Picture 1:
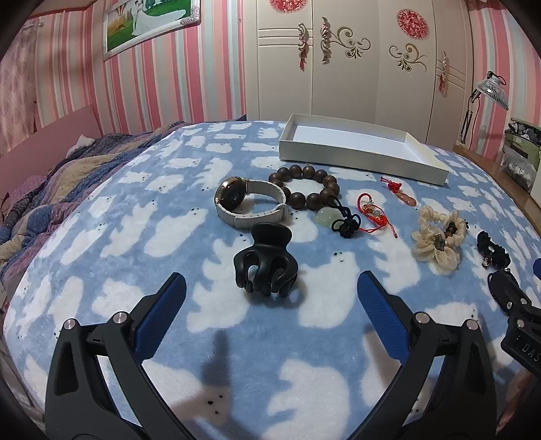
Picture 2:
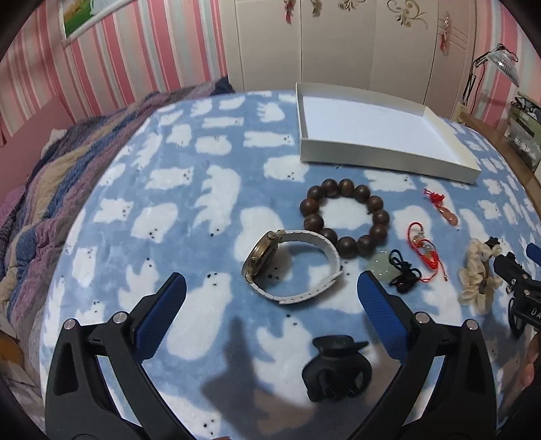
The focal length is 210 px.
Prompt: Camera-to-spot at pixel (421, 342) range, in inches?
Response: Estimated at 1.9 in.

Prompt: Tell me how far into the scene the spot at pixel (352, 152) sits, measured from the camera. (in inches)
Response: It's roughly 9.4 in from the lens.

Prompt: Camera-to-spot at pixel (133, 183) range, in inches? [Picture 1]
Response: Estimated at 11.7 in.

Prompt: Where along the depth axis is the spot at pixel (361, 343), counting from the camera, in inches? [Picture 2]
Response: Around 4.2 in.

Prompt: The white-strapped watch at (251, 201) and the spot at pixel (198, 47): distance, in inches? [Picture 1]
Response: My estimate is 77.4 in.

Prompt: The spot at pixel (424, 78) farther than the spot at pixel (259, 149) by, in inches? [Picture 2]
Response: My estimate is 19.7 in.

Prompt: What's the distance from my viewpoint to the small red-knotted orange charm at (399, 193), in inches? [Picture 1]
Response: Roughly 10.6 in.

